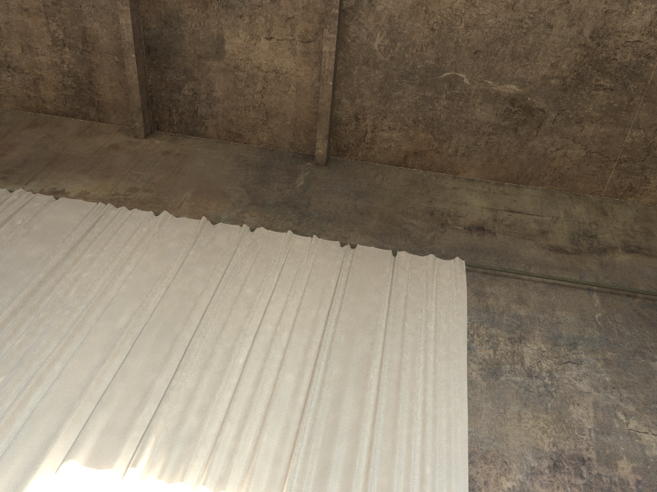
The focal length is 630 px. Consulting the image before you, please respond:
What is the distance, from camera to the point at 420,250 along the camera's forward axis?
29.4ft

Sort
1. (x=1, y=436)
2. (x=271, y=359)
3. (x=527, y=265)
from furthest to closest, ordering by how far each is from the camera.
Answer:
(x=527, y=265), (x=271, y=359), (x=1, y=436)

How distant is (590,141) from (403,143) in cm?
298

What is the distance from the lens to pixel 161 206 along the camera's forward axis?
30.8 feet

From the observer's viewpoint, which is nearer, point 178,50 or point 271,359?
point 271,359

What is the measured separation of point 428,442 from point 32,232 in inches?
228

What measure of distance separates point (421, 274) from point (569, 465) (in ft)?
10.2

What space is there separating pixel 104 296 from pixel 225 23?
16.8 feet

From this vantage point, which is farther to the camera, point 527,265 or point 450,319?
point 527,265

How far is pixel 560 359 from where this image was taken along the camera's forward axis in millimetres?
7253

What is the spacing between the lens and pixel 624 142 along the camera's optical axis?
33.7 ft

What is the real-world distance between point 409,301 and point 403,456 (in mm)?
2371

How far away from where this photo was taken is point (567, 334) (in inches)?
301

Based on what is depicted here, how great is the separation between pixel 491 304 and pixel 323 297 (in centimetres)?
221

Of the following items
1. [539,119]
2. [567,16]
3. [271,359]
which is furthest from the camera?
[539,119]

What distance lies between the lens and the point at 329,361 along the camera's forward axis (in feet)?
21.8

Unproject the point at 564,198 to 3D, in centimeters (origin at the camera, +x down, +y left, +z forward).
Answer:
(-79, -396, 1068)

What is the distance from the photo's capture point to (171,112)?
37.0ft

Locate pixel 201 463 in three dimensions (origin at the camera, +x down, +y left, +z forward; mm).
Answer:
(1974, 1153, 5484)

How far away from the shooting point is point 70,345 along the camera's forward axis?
6.61 m

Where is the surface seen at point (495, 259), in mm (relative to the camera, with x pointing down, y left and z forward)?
(203, -2361, 8917)

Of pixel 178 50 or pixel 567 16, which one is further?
pixel 178 50

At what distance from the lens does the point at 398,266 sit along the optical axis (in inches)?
328
